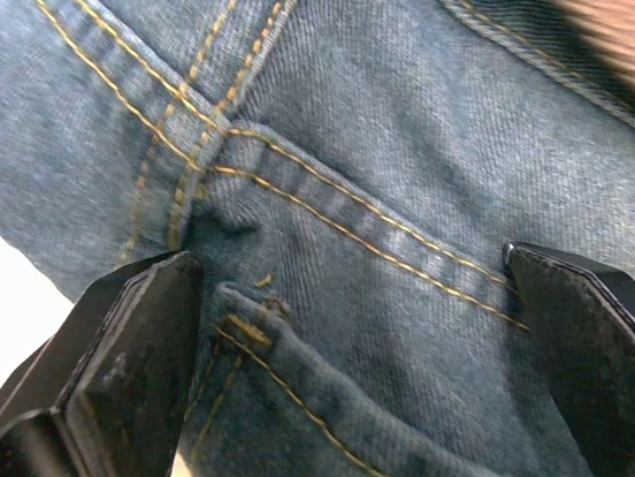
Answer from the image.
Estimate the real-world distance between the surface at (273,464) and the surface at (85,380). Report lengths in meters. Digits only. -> 0.044
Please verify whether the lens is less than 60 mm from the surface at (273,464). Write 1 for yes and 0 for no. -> 0
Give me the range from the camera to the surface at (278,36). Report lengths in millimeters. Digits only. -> 87
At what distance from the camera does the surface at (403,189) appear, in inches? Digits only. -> 3.8
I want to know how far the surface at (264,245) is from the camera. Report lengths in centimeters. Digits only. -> 9.5
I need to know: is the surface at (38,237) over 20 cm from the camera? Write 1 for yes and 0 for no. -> 0
